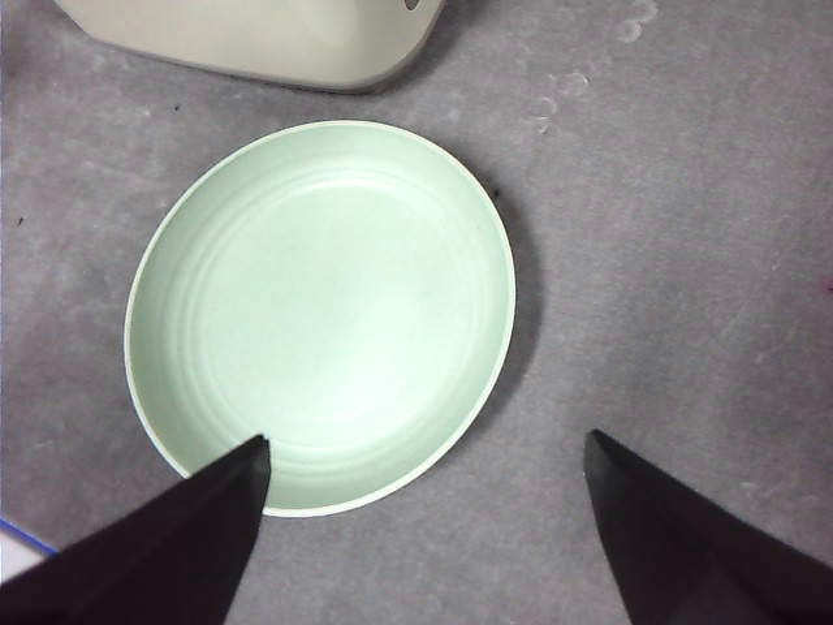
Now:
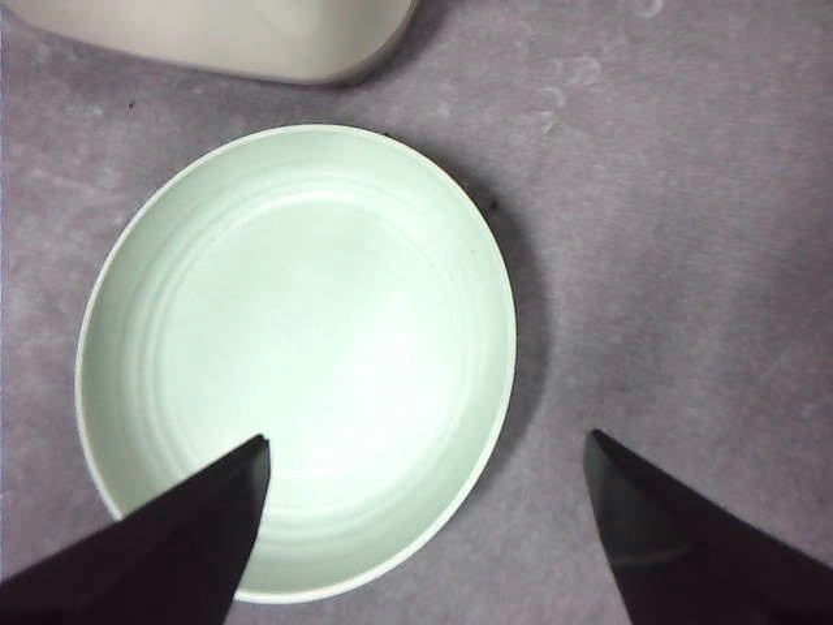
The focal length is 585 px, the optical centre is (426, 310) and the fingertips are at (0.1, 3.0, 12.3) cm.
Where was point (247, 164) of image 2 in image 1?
[282, 154]
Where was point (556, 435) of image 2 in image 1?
[548, 382]
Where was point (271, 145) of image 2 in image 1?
[303, 137]
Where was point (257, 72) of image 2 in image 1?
[292, 77]
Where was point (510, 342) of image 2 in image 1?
[510, 302]
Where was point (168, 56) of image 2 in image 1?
[213, 64]
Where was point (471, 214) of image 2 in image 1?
[479, 194]
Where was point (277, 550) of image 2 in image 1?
[300, 479]
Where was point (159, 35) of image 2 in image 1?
[206, 45]
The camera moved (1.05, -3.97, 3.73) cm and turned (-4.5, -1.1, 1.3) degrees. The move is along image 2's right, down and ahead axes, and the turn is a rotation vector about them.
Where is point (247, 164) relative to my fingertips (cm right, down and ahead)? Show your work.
In image 1: (282, 154)
Lens distortion: small
With the camera's turn undone = (282, 154) rotated by (4.5, 1.1, -1.3) degrees = (286, 108)
Disparity in y = 108 - 164 = -56 px
Pixels from centre = 108 - 310 = -202 px
Depth = (focal length * move down - pixels from centre * move ahead) / disparity = (585 * (-3.97) - (-202) * 3.73) / (-56) = (-2322.45 - (-753.46)) / (-56) = -1568.99 / (-56) = 28.0 cm
Right of the camera = (x - centre x) * depth / focal length = (247 - 426) * 28.0 / 585 = -8.6 cm
Down from the camera = (y - centre y) * depth / focal length = (164 - 310) * 28.0 / 585 = -7.0 cm
From the fingertips = (right, down, depth) - fingertips = (-8.6, -7.0, 28.0) - (0.1, 3.0, 12.3) = (-8.7, -10.0, 15.7) cm
Would the fingertips close on that exact spot? no
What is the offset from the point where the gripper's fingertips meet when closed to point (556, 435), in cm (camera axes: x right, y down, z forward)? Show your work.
In image 1: (548, 382)
Lens distortion: small
With the camera's turn undone = (548, 382) rotated by (4.5, 1.1, -1.3) degrees = (560, 333)
Disparity in y = 333 - 435 = -102 px
Pixels from centre = 333 - 310 = 23 px
Depth = (focal length * move down - pixels from centre * move ahead) / disparity = (585 * (-3.97) - 23 * 3.73) / (-102) = (-2322.45 - 85.79) / (-102) = -2408.24 / (-102) = 23.6 cm
Right of the camera = (x - centre x) * depth / focal length = (556 - 426) * 23.6 / 585 = 5.2 cm
Down from the camera = (y - centre y) * depth / focal length = (435 - 310) * 23.6 / 585 = 5.0 cm
From the fingertips = (right, down, depth) - fingertips = (5.2, 5.0, 23.6) - (0.1, 3.0, 12.3) = (5.1, 2.0, 11.3) cm
Would the fingertips close on that exact spot? no
